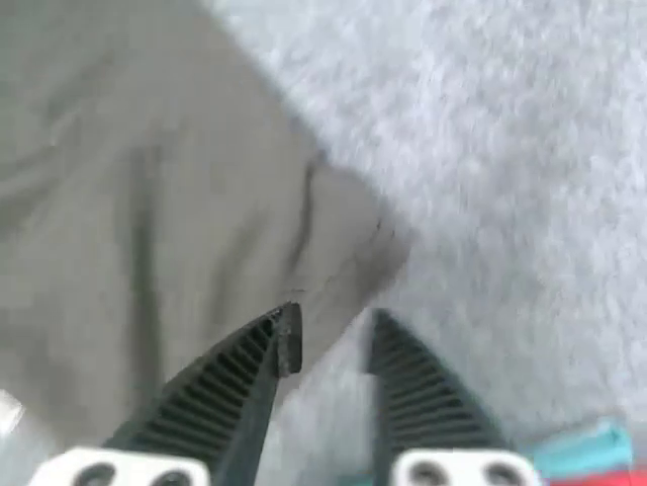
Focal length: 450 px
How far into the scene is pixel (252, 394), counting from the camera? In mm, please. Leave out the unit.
95
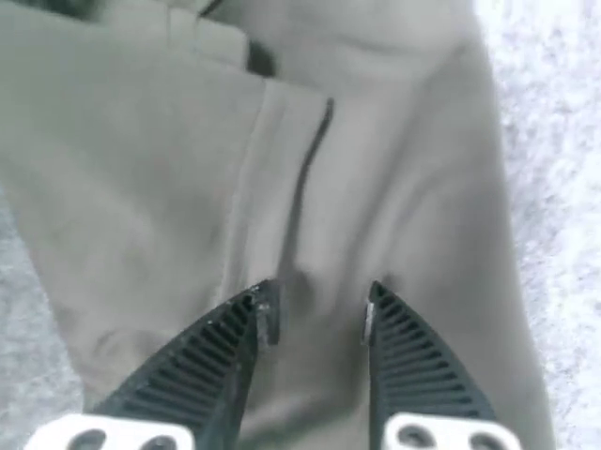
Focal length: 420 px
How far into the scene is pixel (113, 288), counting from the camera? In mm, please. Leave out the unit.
130
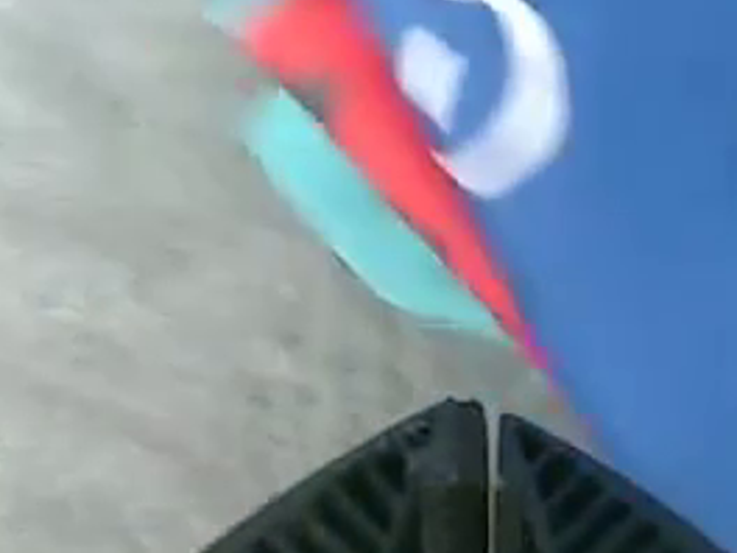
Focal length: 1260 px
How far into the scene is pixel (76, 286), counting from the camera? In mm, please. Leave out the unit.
237
